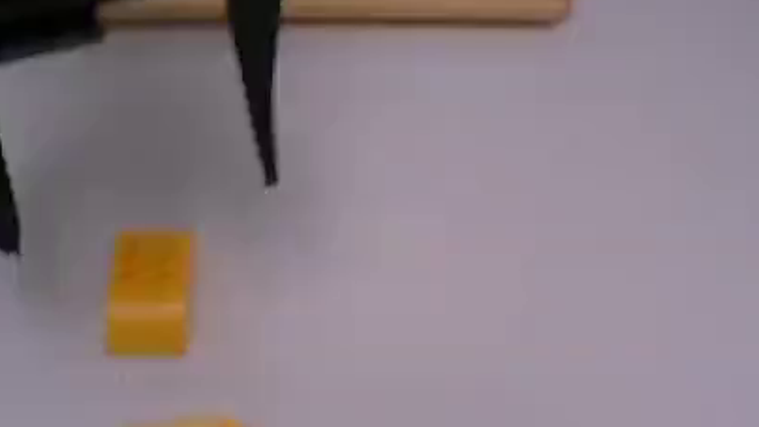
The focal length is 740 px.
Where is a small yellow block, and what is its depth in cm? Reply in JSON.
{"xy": [149, 307], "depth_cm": 29.4}
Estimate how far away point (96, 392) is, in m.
0.295
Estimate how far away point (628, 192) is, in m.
0.395
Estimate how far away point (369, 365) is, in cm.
31.4
